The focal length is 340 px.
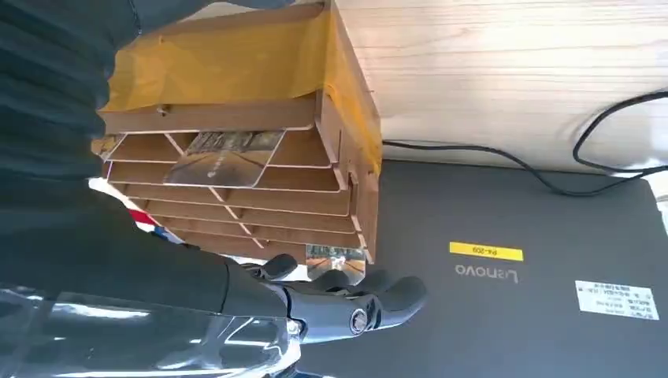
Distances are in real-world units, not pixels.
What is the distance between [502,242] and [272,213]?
0.25 metres

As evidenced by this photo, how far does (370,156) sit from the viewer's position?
276mm

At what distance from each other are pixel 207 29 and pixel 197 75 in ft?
0.10

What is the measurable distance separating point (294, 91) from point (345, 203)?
0.300 feet

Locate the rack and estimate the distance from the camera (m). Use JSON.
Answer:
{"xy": [235, 118], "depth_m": 0.186}

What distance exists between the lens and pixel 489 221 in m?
0.38

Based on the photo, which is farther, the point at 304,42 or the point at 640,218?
the point at 640,218

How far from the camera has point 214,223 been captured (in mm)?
316

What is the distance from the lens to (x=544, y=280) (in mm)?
336

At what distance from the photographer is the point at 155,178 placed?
264 mm

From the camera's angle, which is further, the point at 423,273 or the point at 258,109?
the point at 423,273

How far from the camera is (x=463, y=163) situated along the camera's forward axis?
41.3cm

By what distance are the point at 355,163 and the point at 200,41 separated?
0.396 feet

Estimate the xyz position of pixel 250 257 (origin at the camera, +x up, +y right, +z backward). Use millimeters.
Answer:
(-64, -81, -333)

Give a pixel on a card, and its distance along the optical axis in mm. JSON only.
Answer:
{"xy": [229, 153], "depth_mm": 174}

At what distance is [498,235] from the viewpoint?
1.200 feet

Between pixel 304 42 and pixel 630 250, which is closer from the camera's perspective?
pixel 304 42

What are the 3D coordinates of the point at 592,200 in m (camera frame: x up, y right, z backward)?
(-0.009, 0.286, -0.374)

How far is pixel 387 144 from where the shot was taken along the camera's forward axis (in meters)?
0.38
